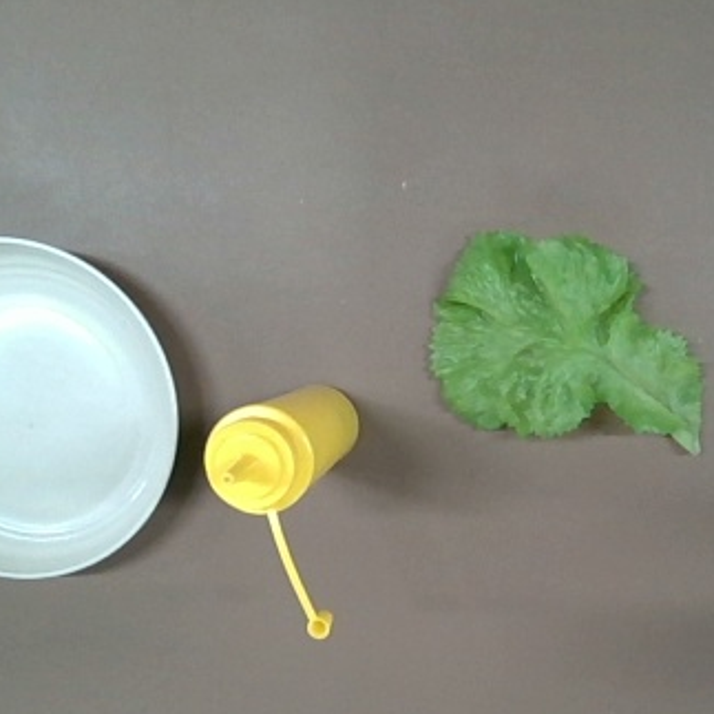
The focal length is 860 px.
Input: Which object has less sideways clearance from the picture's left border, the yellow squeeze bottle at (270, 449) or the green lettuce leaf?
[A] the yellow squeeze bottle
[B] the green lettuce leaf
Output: A
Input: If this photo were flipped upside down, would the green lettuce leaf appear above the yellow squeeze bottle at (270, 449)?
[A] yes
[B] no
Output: B
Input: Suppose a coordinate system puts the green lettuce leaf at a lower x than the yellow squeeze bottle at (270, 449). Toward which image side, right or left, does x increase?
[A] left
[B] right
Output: A
